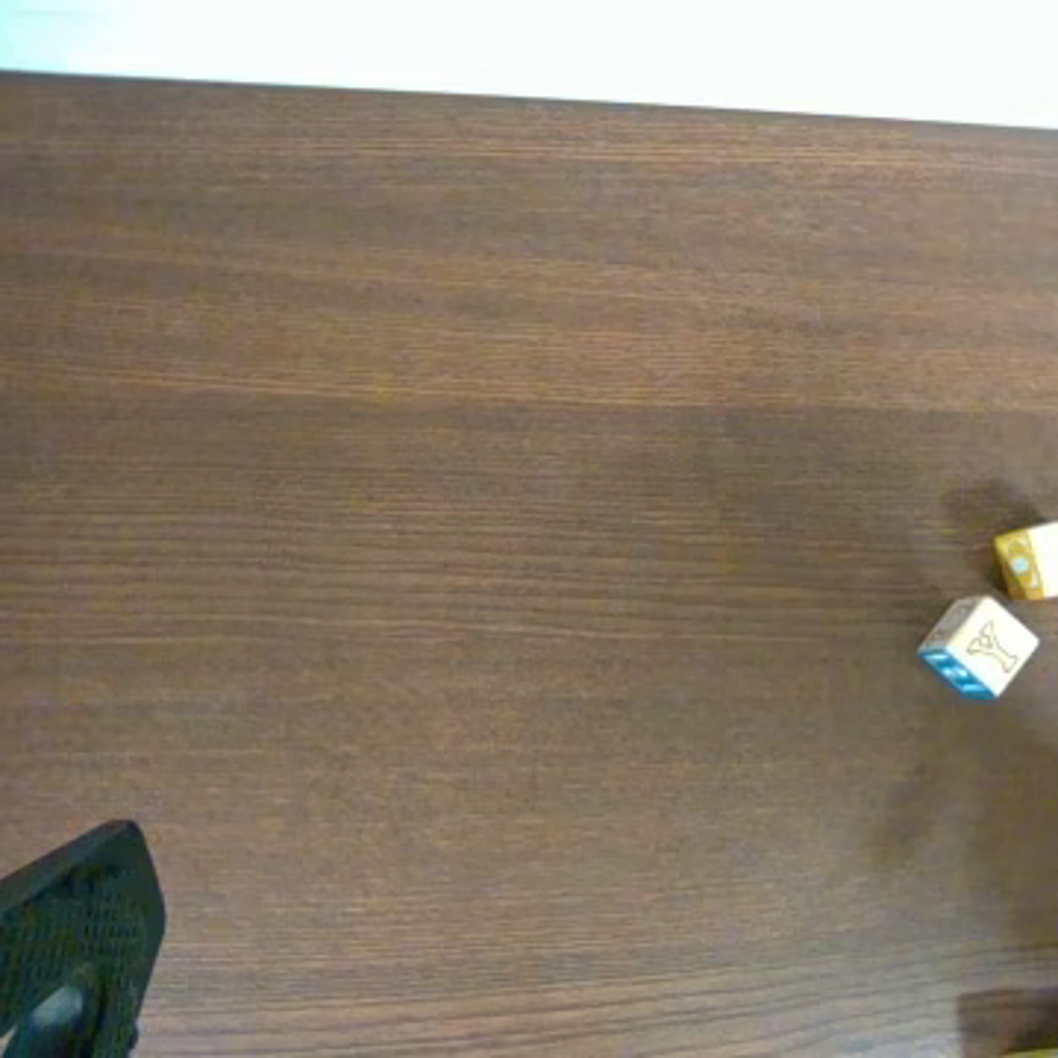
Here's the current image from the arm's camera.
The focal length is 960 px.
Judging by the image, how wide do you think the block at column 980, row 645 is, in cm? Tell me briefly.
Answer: The block at column 980, row 645 is approximately 3.8 cm in width.
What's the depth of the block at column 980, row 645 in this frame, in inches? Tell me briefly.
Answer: The z-distance from the camera to the block at column 980, row 645 is 15.5 in.
